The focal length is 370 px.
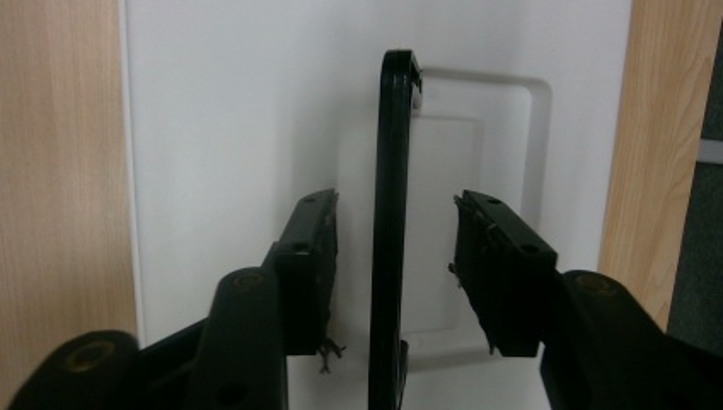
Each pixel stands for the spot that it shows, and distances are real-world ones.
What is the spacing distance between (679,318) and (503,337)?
1.567 meters

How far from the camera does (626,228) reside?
13.42 inches

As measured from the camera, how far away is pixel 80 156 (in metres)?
0.228

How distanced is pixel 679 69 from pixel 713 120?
3.629 ft

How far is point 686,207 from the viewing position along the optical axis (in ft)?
1.159

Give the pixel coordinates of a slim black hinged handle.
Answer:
(389, 224)

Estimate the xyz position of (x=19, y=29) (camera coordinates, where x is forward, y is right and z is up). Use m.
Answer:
(0.212, -0.195, 0.100)

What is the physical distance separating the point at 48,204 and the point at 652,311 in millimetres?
516

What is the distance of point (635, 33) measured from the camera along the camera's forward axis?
1.008ft

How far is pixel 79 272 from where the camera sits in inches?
9.41

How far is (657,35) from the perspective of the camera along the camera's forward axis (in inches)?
12.29

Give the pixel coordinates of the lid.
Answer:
(519, 171)

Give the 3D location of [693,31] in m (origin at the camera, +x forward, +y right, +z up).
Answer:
(0.320, 0.288, 0.150)

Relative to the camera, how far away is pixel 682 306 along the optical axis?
121.0 cm

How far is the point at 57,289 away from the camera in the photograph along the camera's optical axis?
238 millimetres

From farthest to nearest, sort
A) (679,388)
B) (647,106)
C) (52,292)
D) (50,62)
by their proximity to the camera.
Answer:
(647,106) → (52,292) → (50,62) → (679,388)

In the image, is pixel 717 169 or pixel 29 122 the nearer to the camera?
pixel 29 122

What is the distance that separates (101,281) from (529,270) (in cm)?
26.8

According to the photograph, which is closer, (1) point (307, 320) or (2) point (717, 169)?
(1) point (307, 320)
